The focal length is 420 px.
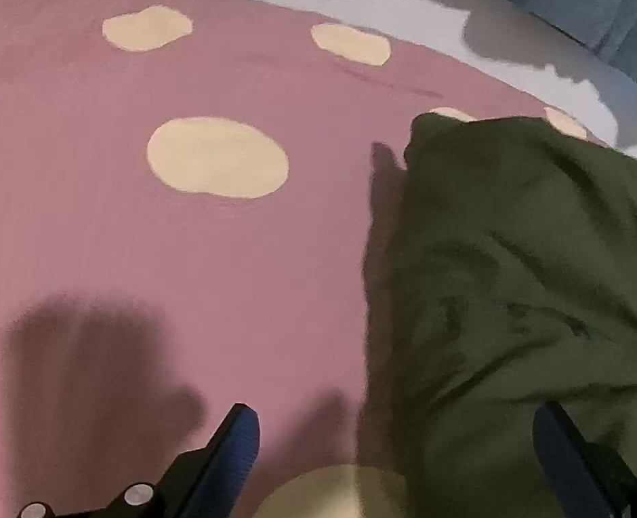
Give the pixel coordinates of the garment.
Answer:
(543, 306)

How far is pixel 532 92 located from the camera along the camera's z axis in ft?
2.545

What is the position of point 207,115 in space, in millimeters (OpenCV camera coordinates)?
(-91, -113, 308)

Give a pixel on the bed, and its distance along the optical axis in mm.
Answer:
(53, 224), 203 mm

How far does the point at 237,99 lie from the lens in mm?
335

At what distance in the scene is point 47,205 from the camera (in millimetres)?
209

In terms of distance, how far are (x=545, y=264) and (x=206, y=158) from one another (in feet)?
0.737

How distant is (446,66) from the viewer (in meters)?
0.528

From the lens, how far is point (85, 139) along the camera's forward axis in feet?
0.832

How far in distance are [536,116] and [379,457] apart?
1.837 ft

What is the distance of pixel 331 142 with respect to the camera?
13.14 inches

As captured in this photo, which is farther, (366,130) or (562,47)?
(562,47)

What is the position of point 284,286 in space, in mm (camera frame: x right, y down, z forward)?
(-19, 15, 223)

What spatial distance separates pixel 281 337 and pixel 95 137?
19.9cm

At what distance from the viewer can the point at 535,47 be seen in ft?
2.293

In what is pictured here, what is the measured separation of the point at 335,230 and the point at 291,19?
0.381m

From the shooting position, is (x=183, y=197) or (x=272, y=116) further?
(x=272, y=116)

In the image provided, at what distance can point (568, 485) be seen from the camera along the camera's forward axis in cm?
7.2

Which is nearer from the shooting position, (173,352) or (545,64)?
(173,352)
